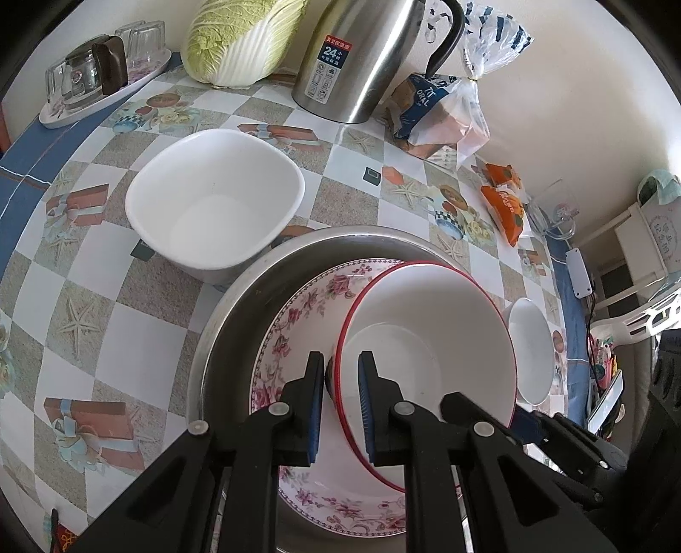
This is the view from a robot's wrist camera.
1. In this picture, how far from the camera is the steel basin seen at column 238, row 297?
around 12.5 centimetres
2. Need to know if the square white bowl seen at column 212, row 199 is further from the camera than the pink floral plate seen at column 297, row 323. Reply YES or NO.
YES
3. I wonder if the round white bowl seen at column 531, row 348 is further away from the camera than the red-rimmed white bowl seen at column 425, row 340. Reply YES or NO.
YES
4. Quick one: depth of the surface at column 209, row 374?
around 10.8 centimetres
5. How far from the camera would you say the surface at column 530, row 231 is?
around 35.4 centimetres
